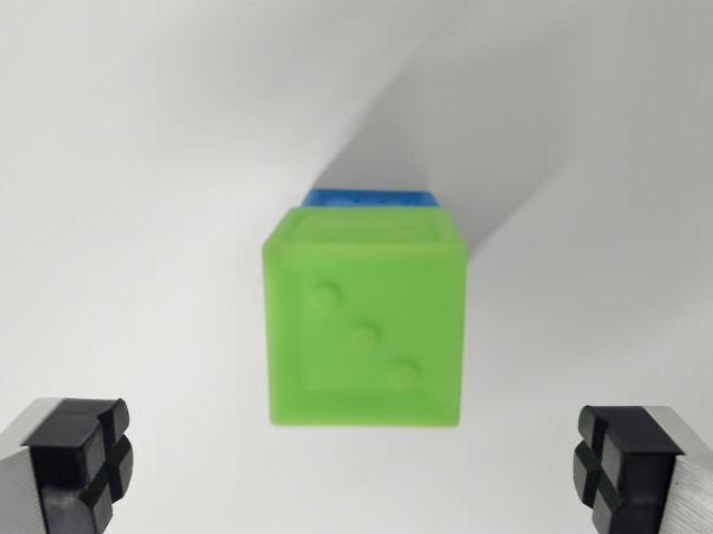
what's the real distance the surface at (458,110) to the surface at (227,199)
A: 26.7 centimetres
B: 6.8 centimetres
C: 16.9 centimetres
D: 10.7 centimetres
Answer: D
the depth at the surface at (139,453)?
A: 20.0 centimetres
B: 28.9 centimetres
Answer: B
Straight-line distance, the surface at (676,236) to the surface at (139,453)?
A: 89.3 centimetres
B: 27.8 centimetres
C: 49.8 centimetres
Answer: B
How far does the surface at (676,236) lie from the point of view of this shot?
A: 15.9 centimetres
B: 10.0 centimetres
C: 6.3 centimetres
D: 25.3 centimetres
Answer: D
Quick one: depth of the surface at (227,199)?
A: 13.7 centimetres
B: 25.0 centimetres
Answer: B
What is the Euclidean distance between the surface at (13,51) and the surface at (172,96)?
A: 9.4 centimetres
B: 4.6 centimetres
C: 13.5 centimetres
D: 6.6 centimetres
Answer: D
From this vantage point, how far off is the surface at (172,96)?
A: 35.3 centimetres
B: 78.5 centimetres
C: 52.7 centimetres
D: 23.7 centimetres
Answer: D
